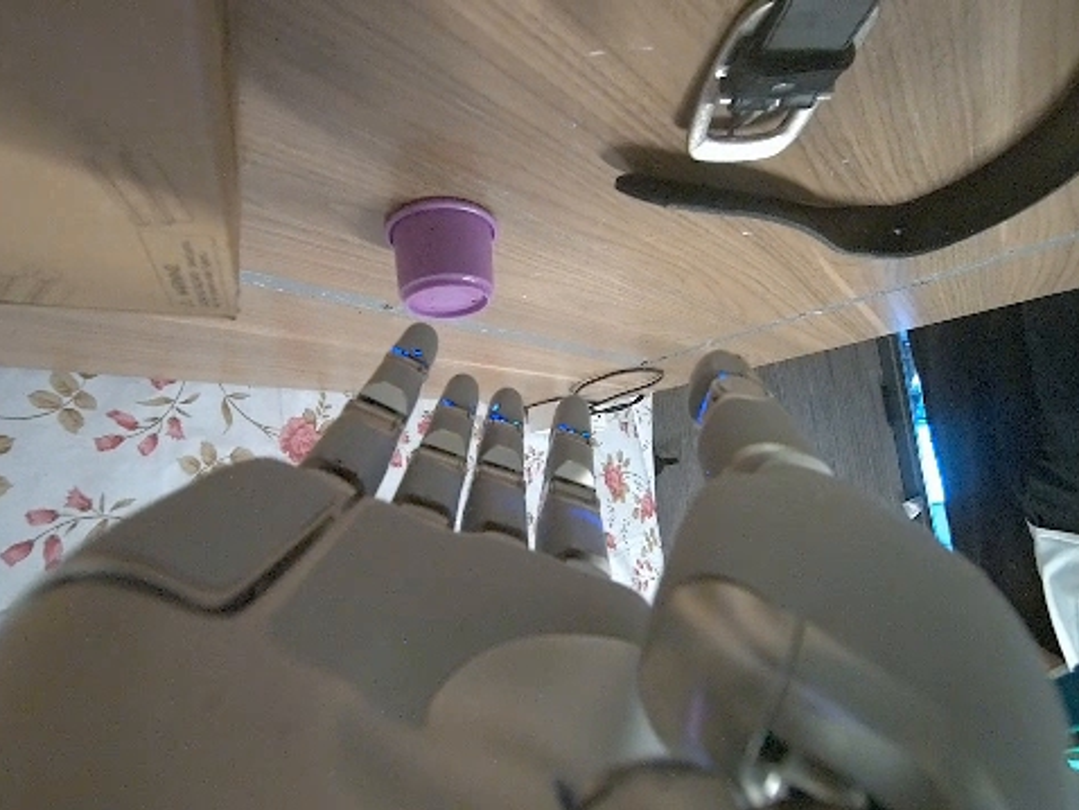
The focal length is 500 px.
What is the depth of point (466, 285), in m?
0.267
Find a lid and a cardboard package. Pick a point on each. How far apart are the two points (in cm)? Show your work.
Lid: at (443, 256), depth ≈ 26.1 cm
Cardboard package: at (10, 147), depth ≈ 10.8 cm
Gap across the image ≈ 7.3 cm
Depth gap = 26.1 - 10.8 = 15.3 cm
Distance = √(gap across the image² + depth gap²) = √(7.3² + 15.3²) = 17.0 cm
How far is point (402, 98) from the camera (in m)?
0.195
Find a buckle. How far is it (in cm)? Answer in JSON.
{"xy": [775, 66], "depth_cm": 19.2}
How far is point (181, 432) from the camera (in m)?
0.516
